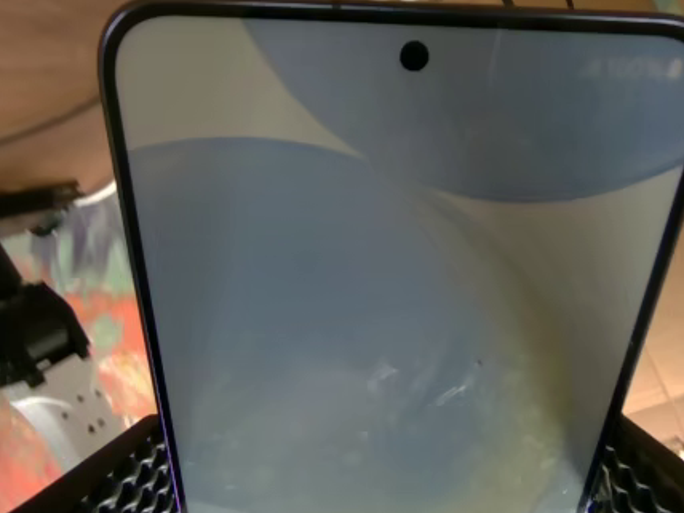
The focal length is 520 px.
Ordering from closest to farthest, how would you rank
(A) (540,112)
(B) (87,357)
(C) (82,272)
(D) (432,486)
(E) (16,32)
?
1. (A) (540,112)
2. (D) (432,486)
3. (E) (16,32)
4. (B) (87,357)
5. (C) (82,272)

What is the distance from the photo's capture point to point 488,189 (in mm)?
66

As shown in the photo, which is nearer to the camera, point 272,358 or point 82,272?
point 272,358

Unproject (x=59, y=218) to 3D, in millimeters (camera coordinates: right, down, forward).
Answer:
(-328, -45, 622)

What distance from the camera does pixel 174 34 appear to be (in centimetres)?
6.2

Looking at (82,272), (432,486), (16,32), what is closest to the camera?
(432,486)

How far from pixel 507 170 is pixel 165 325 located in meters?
0.054

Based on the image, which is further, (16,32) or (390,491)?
(16,32)

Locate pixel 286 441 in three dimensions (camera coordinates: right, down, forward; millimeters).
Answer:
(-9, 31, 86)

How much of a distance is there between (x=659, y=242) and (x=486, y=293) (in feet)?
0.077

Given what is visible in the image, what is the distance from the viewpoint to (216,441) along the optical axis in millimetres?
87

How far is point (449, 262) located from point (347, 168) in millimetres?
19

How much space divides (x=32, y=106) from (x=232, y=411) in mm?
377

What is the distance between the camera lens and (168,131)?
2.65 inches

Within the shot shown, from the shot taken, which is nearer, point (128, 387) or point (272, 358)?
point (272, 358)

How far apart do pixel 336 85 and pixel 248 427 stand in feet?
0.182

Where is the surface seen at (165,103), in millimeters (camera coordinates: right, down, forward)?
(-22, -19, 66)

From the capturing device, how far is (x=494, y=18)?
0.190ft

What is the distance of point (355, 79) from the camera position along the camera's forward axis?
0.063 m

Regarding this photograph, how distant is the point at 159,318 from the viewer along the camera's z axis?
78mm

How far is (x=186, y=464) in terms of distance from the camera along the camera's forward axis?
0.295 ft

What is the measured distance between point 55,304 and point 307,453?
0.471 meters

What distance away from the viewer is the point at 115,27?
62 millimetres
